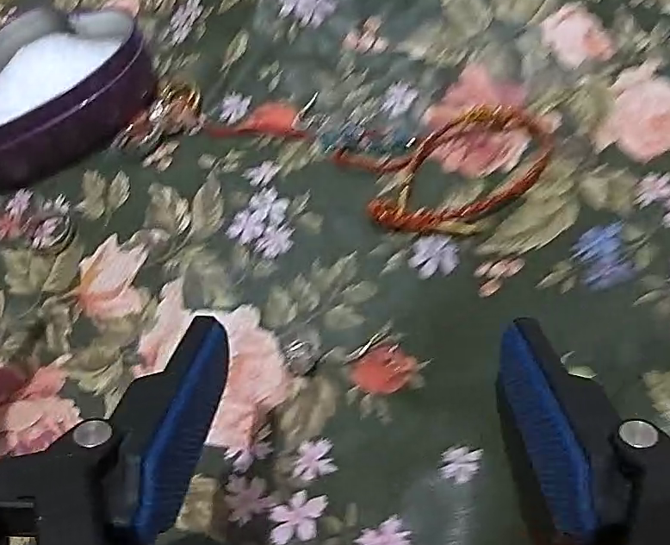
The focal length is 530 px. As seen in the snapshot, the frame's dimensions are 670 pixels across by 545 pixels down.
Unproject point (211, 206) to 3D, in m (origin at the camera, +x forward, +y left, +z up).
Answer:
(0.198, 0.047, 0.024)

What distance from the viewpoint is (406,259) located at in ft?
0.601

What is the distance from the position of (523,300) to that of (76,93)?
0.190 meters

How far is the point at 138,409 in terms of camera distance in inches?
3.48

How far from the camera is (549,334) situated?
0.134m

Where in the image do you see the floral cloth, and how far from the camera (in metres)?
(632, 59), 0.192 metres

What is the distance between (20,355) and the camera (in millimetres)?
171

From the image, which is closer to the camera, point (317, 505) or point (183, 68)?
point (317, 505)

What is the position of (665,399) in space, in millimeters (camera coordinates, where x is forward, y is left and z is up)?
(103, -74, -32)

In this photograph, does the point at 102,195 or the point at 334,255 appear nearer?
the point at 334,255

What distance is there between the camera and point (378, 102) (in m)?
0.221

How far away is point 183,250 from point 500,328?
11.3 centimetres

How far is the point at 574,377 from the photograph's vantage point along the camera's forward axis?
9.2cm

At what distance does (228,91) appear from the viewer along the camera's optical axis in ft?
0.770

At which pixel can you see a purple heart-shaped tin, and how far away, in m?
(56, 102), 0.194 m

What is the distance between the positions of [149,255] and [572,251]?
5.72 inches

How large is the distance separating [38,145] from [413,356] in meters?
0.177

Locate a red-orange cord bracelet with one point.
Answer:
(478,172)

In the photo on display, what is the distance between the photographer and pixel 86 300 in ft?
0.593

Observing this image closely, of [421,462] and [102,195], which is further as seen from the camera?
[102,195]
